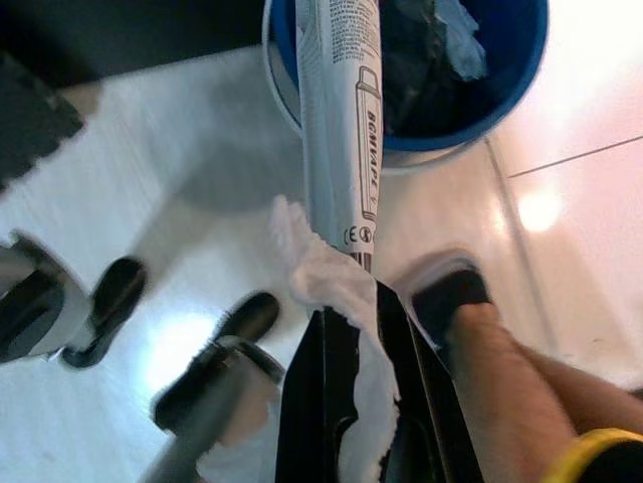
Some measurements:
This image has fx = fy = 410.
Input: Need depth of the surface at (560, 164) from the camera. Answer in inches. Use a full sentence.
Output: The distance between the lens and the surface at (560, 164) is 27.8 inches.
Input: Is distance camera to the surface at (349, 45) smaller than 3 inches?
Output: no
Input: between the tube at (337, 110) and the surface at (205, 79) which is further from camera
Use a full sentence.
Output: Of the tube at (337, 110) and the surface at (205, 79), the one with the larger depth is the surface at (205, 79).
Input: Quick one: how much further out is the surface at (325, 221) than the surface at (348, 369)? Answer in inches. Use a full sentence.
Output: Along the optical axis, the surface at (325, 221) lies beyond the surface at (348, 369) by 1.8 inches.
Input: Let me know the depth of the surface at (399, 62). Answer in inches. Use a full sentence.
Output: The camera depth at the surface at (399, 62) is 19.9 inches.
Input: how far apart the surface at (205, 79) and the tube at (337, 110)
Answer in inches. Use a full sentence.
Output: Measured in 3D, the distance from the surface at (205, 79) to the tube at (337, 110) is 23.5 inches.
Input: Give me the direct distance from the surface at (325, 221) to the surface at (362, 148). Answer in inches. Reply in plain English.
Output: Straight-line distance, the surface at (325, 221) to the surface at (362, 148): 1.0 inches.
